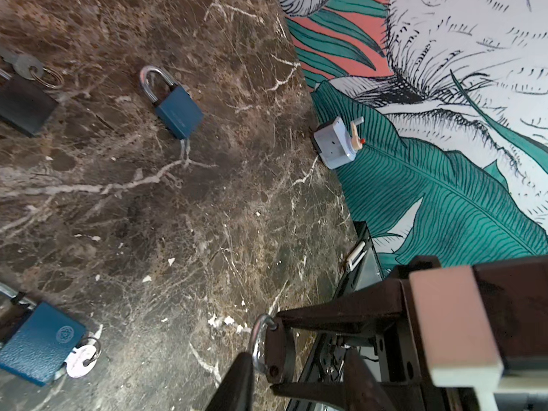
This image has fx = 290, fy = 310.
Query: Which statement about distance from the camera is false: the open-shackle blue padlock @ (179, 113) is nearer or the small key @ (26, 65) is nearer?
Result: the open-shackle blue padlock is nearer
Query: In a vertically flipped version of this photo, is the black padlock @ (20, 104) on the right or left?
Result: left
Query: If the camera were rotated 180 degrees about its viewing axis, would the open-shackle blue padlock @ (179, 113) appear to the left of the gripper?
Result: no
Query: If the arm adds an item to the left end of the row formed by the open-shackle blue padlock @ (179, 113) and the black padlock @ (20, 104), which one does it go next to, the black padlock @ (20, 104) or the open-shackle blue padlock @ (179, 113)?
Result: the black padlock
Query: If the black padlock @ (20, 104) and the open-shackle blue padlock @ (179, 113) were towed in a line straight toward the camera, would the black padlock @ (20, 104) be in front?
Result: yes
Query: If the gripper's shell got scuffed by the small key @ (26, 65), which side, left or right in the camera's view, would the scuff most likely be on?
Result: left
